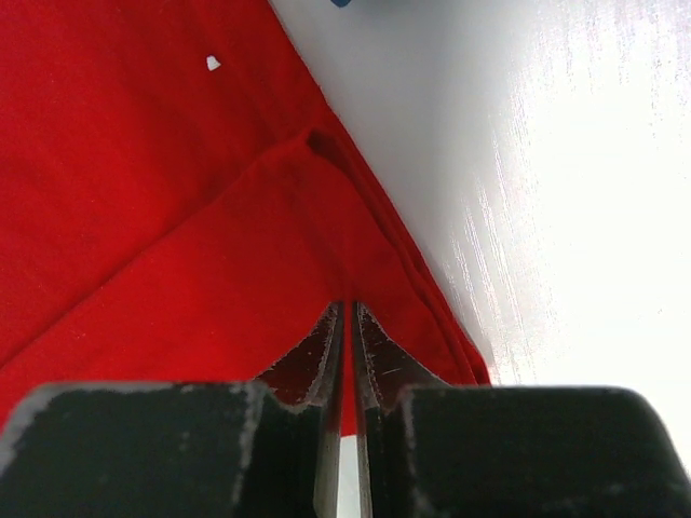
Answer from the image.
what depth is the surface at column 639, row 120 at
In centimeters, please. 10 centimeters
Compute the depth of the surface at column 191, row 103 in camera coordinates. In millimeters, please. 137 millimeters
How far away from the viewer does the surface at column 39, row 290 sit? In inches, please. 8 inches
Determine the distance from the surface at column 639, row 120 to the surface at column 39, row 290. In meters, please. 0.25 meters
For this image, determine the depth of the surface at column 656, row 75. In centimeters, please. 10 centimeters
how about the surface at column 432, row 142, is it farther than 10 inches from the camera No
